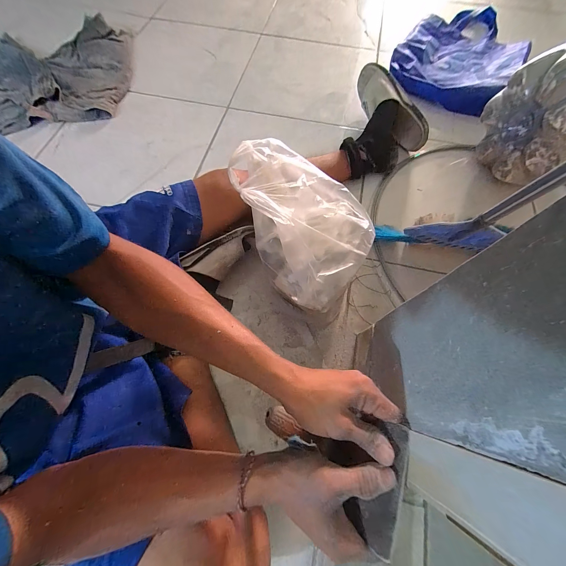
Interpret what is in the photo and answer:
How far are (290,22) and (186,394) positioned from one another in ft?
4.08

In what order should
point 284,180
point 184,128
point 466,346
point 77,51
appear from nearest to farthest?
point 466,346, point 284,180, point 184,128, point 77,51

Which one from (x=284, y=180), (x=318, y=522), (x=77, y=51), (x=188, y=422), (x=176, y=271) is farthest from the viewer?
(x=77, y=51)

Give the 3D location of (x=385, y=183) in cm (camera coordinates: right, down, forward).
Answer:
(25.3, -24.4, 62.3)

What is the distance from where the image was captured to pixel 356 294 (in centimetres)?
50.7

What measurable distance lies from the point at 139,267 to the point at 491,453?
11.63 inches

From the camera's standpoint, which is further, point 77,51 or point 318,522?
point 77,51

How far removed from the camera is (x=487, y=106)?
590 millimetres

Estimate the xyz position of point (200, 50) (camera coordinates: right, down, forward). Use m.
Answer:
(-0.271, -0.763, 0.834)

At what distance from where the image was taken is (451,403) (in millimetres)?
183

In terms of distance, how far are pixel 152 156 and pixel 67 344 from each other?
565 mm

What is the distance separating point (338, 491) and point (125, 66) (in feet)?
3.71

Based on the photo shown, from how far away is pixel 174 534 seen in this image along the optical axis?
0.876ft

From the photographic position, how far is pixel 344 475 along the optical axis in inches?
8.42

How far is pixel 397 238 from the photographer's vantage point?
0.49 meters

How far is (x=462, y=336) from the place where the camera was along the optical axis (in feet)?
0.61

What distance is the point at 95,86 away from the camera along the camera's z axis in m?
0.74

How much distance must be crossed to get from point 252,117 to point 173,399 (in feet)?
2.43

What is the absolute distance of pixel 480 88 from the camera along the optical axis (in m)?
0.67

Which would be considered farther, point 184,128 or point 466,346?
point 184,128

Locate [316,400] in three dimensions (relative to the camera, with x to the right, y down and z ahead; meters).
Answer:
(0.031, 0.106, 0.229)

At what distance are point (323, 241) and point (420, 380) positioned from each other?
0.24 meters
